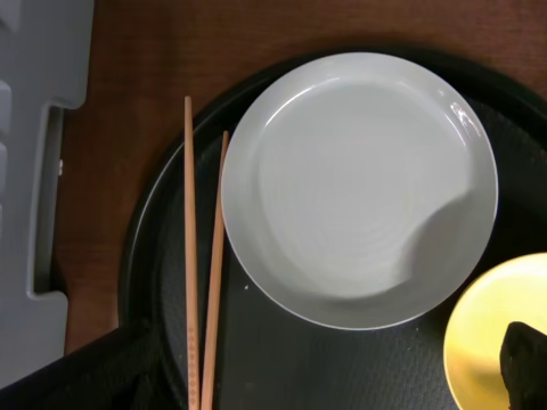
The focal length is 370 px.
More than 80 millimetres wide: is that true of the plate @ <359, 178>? Yes.
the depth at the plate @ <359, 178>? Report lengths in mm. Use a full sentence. The picture puts the plate @ <359, 178> at a depth of 268 millimetres.
